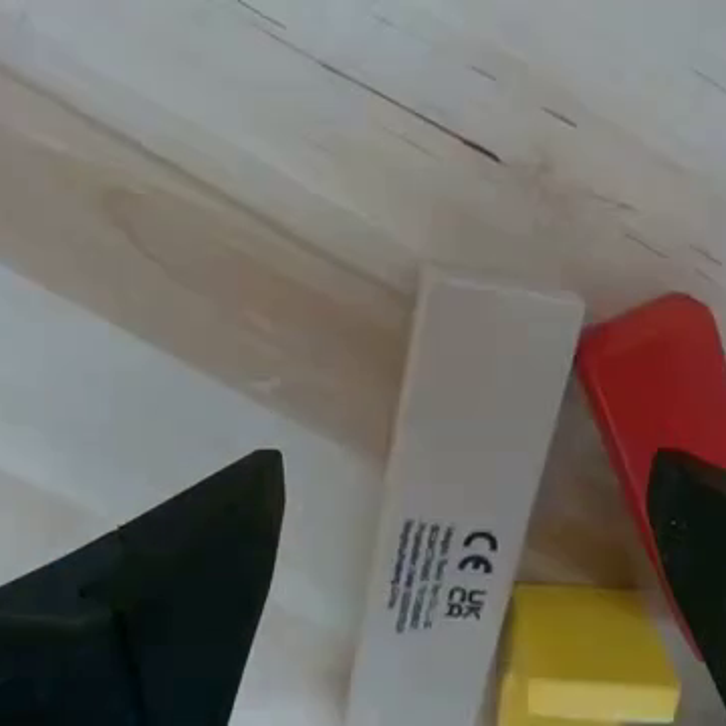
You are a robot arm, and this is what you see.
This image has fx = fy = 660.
Q1. The yellow block near (589, 656), left or right of the fingertips, and how much?
A1. 0.028 m to the right

Q2. The red block near (668, 382) or the wood bar — which is the hand nearer to?
A2. the wood bar

Q3. How far does the hand need to go straight ahead to be even with the yellow block near (589, 656)?
A3. approx. 0.010 m

